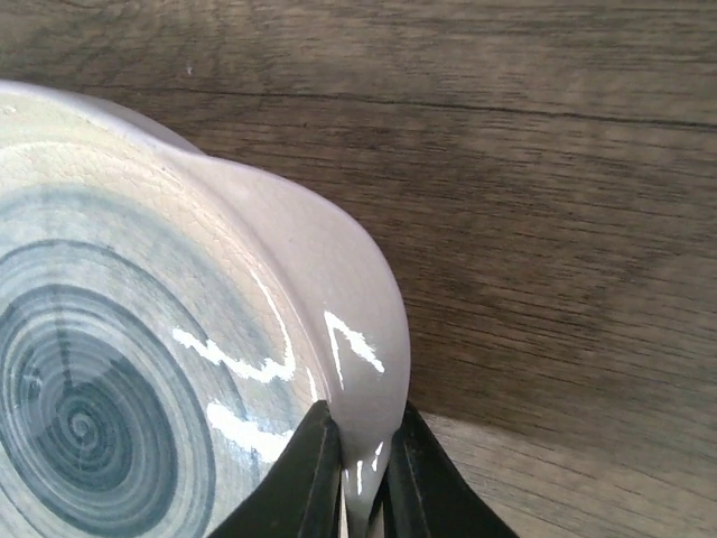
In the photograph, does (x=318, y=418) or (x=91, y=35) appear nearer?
(x=318, y=418)

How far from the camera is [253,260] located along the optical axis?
0.106 metres

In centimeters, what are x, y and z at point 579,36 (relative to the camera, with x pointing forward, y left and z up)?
(7.9, -4.1, 4.3)

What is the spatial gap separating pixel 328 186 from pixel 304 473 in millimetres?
61

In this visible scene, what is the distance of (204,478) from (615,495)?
0.110m

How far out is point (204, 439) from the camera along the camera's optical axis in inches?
5.07

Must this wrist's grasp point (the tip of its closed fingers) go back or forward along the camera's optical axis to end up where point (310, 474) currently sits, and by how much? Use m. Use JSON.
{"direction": "back", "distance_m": 0.033}

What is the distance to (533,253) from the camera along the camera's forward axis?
89 mm

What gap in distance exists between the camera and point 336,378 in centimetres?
8.8

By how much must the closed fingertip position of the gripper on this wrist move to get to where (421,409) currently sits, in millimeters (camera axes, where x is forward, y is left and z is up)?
(7, -14, 1)

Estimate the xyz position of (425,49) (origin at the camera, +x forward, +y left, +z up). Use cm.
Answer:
(8.8, -1.4, 4.4)

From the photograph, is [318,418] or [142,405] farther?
[142,405]

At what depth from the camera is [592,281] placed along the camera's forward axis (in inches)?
3.38

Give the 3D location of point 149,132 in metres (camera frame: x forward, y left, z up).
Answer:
(0.111, 0.053, 0.035)

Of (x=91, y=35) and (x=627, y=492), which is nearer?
(x=627, y=492)

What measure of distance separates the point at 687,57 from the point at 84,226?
152 millimetres

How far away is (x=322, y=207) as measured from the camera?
0.306 ft

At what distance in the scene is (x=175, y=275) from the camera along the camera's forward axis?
0.400 feet

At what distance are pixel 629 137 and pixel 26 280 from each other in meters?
0.170

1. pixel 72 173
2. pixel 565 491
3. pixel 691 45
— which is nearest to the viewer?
pixel 691 45

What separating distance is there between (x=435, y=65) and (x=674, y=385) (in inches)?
3.11

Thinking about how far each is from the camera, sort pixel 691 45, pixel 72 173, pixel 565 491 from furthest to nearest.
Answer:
1. pixel 72 173
2. pixel 565 491
3. pixel 691 45

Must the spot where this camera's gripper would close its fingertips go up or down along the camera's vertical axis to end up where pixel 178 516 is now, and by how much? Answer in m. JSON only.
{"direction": "down", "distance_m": 0.045}

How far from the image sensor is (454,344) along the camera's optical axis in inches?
3.82

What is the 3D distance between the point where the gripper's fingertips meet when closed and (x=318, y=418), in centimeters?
1.8

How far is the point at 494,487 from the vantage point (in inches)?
3.93

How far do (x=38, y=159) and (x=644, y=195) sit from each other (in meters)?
0.157
